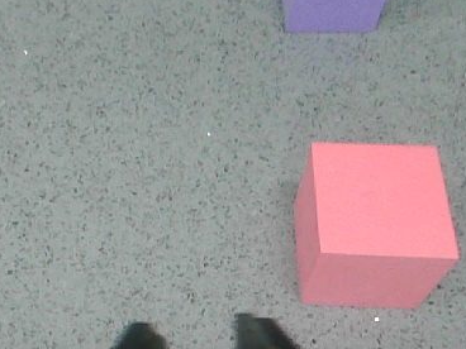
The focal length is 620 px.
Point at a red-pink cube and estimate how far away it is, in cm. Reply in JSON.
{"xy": [376, 238], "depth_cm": 27.4}
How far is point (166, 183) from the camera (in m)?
0.36
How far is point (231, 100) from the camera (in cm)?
39.0
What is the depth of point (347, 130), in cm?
37.9
